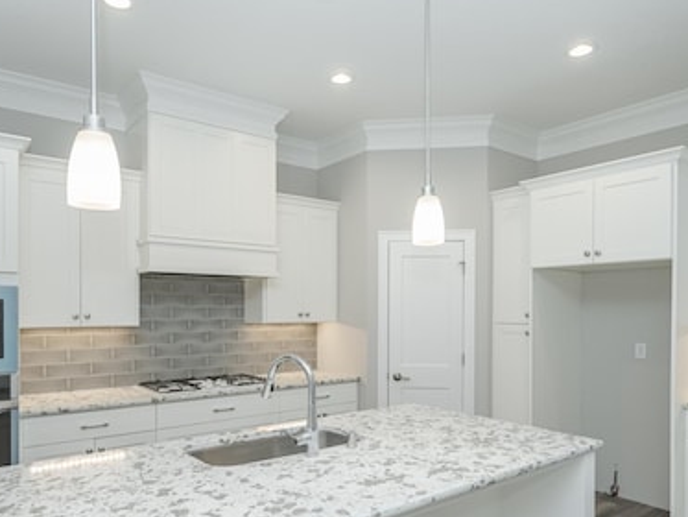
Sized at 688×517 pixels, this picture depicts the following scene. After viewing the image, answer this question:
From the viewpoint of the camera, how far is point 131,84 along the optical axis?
139 inches

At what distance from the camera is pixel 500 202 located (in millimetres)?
4212

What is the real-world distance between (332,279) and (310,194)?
814 mm

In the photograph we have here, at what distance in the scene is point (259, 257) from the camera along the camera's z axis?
12.8 feet

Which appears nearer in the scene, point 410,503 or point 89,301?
point 410,503

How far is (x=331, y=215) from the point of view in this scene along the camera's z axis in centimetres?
456

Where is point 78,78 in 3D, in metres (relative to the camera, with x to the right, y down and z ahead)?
(-1.63, -1.09, 3.47)

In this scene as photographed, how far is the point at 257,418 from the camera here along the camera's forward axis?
369 centimetres

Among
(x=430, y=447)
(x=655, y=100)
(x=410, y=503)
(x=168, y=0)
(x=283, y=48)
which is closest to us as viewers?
(x=410, y=503)

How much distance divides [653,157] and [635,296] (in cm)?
110

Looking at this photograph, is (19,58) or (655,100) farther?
(655,100)

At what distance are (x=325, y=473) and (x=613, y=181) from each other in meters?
2.75

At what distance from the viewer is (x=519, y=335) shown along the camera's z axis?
3.99 meters

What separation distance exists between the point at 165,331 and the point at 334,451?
2.31m

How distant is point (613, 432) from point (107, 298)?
3.66 m

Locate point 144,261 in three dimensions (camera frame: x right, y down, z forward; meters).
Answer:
(-1.26, 0.03, 3.48)

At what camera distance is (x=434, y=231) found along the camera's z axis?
2.28 m

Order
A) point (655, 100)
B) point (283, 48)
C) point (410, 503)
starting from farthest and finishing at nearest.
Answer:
point (655, 100), point (283, 48), point (410, 503)

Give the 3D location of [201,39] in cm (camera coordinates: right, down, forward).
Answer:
(-75, -114, 303)

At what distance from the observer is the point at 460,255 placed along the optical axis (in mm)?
4201

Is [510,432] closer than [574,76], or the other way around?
[510,432]

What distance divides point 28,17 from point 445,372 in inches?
131

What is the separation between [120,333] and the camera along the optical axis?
3681 mm
